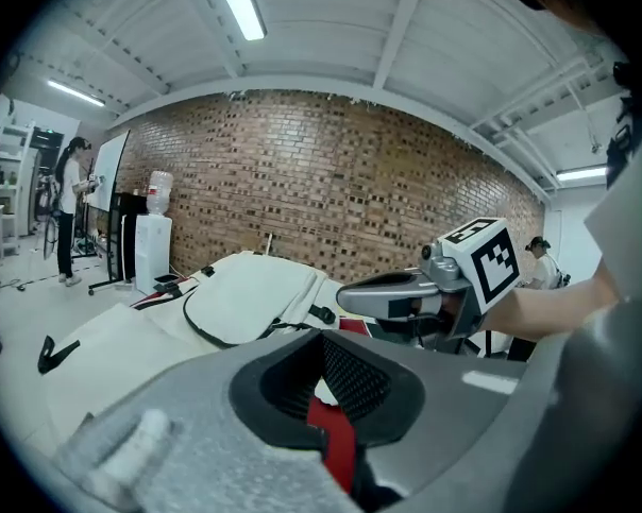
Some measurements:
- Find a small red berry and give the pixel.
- No small red berry in view
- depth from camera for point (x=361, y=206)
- 1.36 m
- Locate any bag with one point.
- (x=241, y=293)
